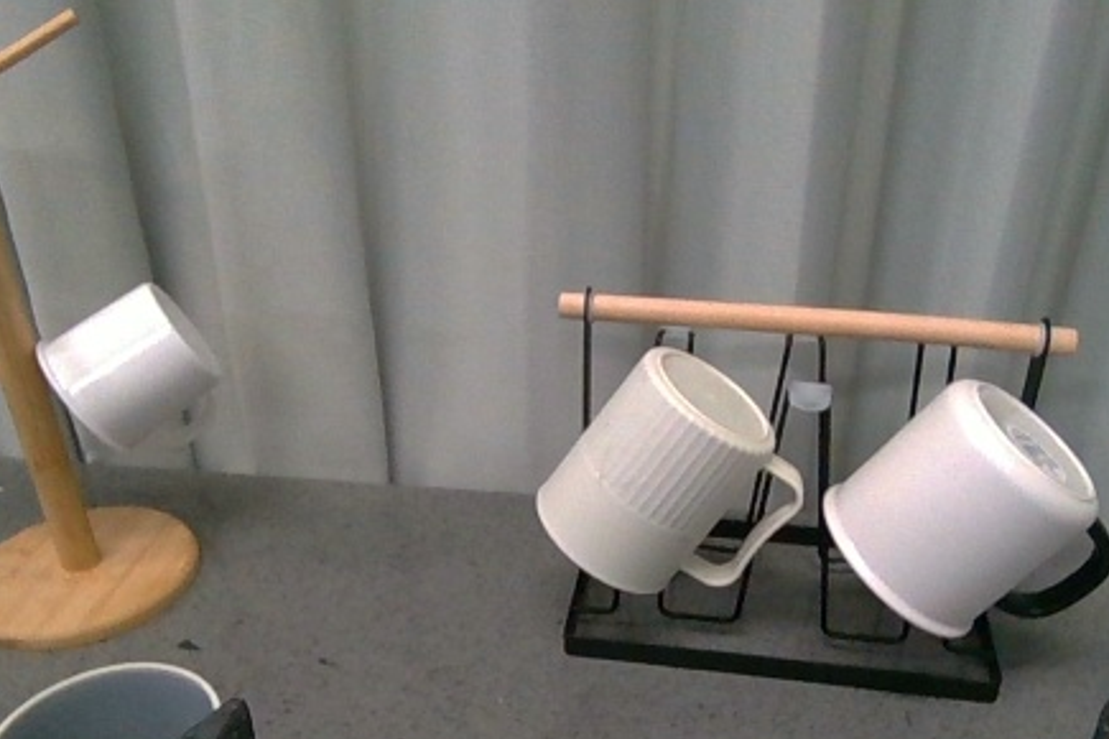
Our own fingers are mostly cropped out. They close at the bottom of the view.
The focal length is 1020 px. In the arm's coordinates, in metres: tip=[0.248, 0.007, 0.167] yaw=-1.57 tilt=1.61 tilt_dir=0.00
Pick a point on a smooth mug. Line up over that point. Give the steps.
Smooth mug: at (957, 523)
Spot straight below the gripper: below the picture
Gap right in the picture ≈ 0.155 m
Gap up in the picture ≈ 0.307 m
Picture right, in the arm's axes = (cos(yaw), sin(yaw)) = (cos(-1.57), sin(-1.57)) = (0.001, -1.000)
Picture up, in the arm's axes = (-sin(yaw), cos(yaw)) = (1.000, 0.001)
Move = gap right × picture right + gap up × picture up = 0.155 × (0.001, -1.000) + 0.307 × (1.000, 0.001) = (0.307, -0.155) m
Goal = tip + move = (0.248, 0.007) + (0.307, -0.155) = (0.555, -0.148) m
Length of the move = √(0.307² + (-0.155)²) = 0.344 m
Lined up before the move (within 0.02 m)? 0.344 ≥ 0.02, so no
